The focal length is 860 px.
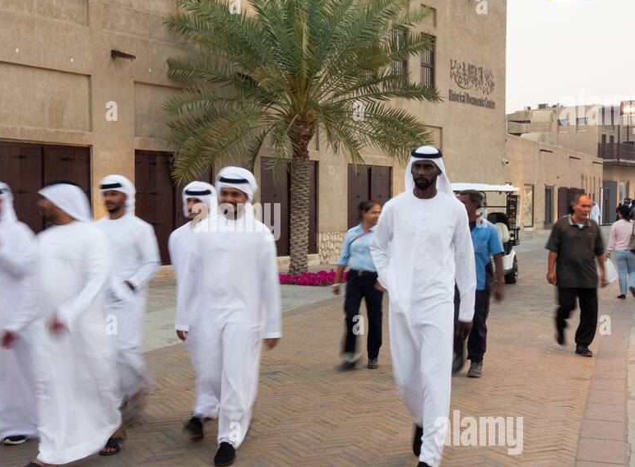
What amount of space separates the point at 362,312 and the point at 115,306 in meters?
8.10

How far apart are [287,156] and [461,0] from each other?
13359 mm

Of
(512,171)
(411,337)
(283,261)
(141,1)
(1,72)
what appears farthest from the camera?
(512,171)

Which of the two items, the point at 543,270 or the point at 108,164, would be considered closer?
the point at 108,164

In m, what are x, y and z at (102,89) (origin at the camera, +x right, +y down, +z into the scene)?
(-4.11, -2.76, 16.20)

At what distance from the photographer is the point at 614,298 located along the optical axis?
51.5 feet

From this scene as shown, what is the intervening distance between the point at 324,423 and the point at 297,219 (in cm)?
1152

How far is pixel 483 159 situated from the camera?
30.2 m

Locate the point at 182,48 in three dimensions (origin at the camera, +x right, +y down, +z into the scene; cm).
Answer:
(-285, -389, 1802)

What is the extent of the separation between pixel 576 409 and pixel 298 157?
11205 mm

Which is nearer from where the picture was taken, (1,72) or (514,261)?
(1,72)

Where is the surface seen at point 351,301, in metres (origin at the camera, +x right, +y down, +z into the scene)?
(0.34, 0.68, 8.64)

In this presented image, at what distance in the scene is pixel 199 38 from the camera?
1695cm

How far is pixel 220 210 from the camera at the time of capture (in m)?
5.68

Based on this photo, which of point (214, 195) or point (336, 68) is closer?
point (214, 195)

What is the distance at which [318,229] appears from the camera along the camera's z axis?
2158 cm

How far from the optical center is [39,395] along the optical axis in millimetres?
4981

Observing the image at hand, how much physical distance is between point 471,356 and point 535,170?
111 feet

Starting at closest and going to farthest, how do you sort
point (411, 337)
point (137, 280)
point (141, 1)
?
point (411, 337)
point (137, 280)
point (141, 1)

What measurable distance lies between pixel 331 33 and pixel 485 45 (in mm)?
14429

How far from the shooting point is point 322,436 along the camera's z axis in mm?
6005

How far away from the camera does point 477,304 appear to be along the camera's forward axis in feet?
27.7

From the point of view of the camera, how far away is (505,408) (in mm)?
7020
